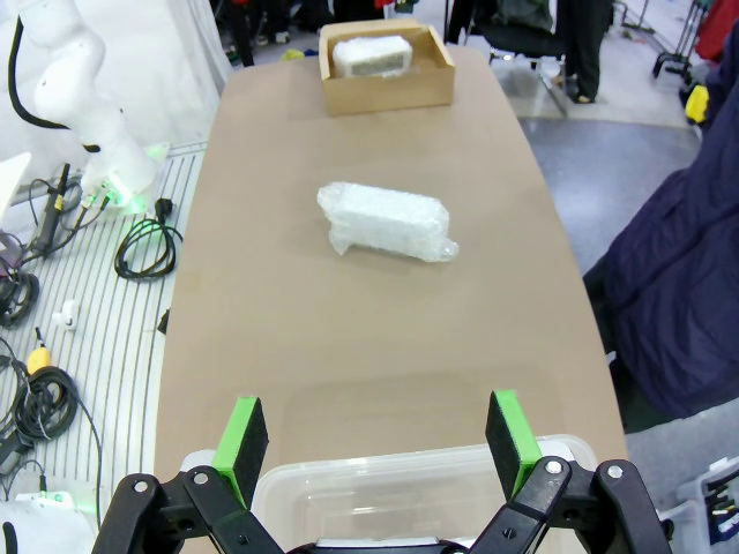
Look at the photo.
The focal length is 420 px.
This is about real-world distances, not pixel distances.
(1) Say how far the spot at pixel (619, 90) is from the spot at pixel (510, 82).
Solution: 0.81 metres.
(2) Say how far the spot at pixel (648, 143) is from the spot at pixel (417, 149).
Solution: 2.11 metres.
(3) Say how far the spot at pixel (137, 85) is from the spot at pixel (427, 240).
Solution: 1.86 metres.
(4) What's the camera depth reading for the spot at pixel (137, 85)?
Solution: 1.65 metres.
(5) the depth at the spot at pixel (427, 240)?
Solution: 0.54 metres.
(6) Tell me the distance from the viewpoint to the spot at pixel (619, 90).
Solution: 2.25 metres.
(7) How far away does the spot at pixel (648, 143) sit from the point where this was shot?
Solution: 1.99 metres.
